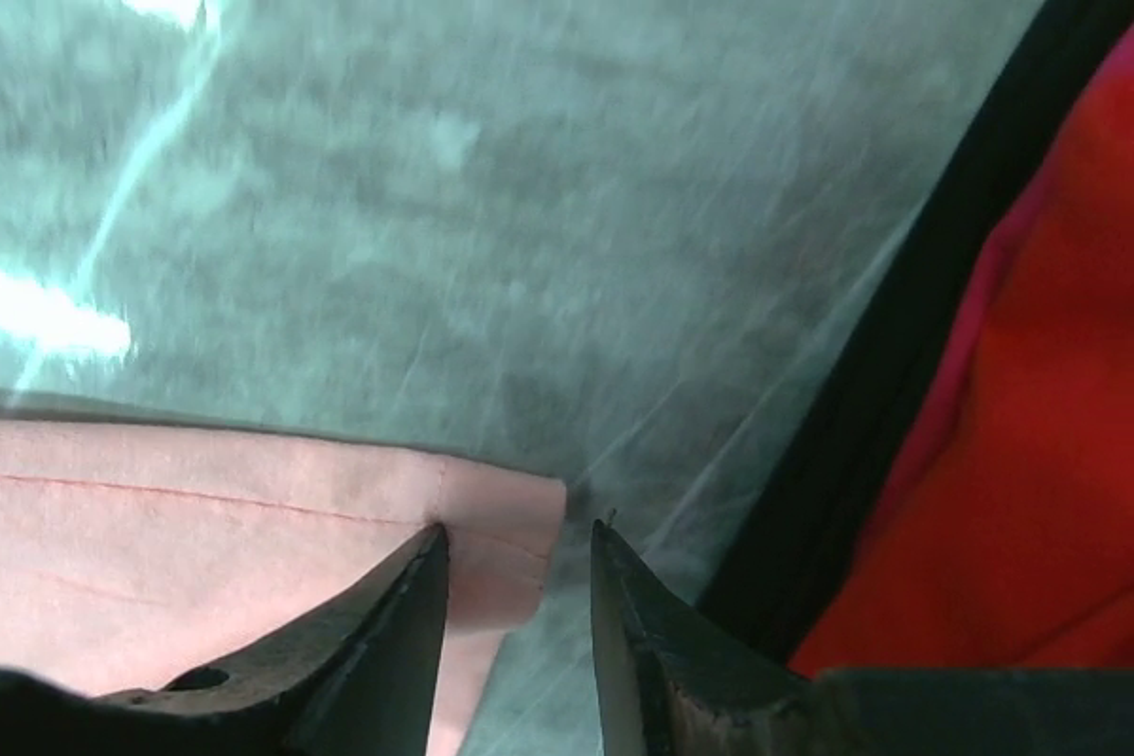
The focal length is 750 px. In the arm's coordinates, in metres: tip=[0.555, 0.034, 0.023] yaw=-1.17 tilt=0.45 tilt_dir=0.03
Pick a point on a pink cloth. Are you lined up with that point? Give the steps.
Pink cloth: at (105, 559)
Where the gripper would land: (513, 533)
Gap right in the picture ≈ -0.079 m
Gap up in the picture ≈ 0.002 m
Picture right, in the arm's axes = (cos(yaw), sin(yaw)) = (cos(-1.17), sin(-1.17)) = (0.390, -0.921)
Picture up, in the arm's axes = (-sin(yaw), cos(yaw)) = (0.921, 0.390)
Move = gap right × picture right + gap up × picture up = -0.079 × (0.390, -0.921) + 0.002 × (0.921, 0.390) = (-0.029, 0.074) m
Target = tip + move = (0.555, 0.034) + (-0.029, 0.074) = (0.526, 0.108) m
Distance to move = √((-0.029)² + 0.074²) = 0.079 m
Lined up (within 0.02 m)? 0.079 ≥ 0.02, so no
